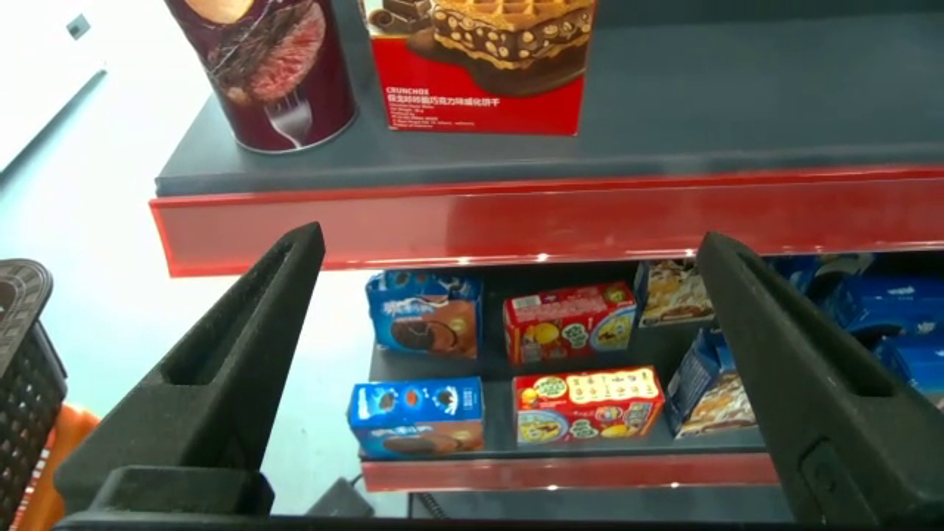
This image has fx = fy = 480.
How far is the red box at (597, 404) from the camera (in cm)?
46.0
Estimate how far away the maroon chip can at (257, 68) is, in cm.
20.9
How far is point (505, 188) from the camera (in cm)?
21.0
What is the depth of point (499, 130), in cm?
22.8
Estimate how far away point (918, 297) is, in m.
0.48
